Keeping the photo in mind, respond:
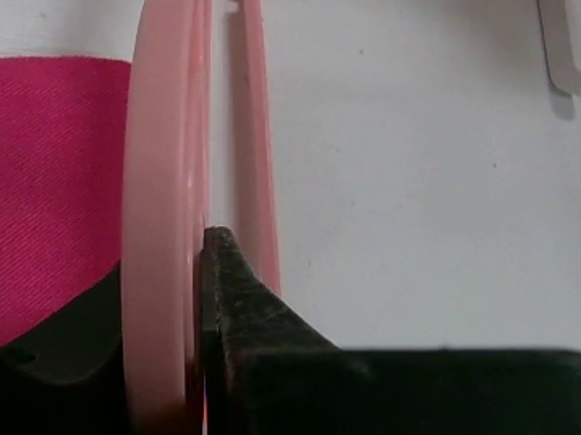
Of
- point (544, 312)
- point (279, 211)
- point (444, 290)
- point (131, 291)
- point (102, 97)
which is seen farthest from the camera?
point (544, 312)

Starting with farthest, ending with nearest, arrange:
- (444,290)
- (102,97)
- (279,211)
(444,290)
(279,211)
(102,97)

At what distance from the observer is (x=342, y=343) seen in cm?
31.2

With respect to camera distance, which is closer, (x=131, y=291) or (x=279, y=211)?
(x=131, y=291)

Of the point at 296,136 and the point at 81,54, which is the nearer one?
the point at 81,54

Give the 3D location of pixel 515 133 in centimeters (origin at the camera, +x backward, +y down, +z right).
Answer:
(-44.2, -5.7, 15.0)

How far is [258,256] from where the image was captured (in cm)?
28.8

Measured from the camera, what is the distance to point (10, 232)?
20.4 cm

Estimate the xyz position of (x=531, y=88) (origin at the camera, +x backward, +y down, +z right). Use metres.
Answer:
(-0.465, -0.092, 0.169)

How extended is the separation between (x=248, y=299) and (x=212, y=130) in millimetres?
195

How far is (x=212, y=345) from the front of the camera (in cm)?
8.1

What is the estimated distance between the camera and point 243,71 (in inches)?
11.80

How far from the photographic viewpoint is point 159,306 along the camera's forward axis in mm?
77

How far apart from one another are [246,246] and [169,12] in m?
0.199

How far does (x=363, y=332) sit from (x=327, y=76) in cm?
13.2

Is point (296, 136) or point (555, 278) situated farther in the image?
point (555, 278)

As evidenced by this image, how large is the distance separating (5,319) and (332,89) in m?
0.206

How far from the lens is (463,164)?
15.70 inches

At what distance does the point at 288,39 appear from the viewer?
32.2cm

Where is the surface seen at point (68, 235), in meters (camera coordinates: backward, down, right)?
(-0.217, 0.006, -0.078)

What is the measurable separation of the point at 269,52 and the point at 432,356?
0.957 ft

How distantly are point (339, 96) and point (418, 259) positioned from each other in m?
0.099

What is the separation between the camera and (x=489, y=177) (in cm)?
41.4
